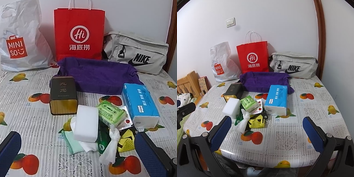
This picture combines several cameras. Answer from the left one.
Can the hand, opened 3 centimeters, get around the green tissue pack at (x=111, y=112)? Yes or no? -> no
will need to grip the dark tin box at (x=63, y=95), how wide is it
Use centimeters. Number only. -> 7.8
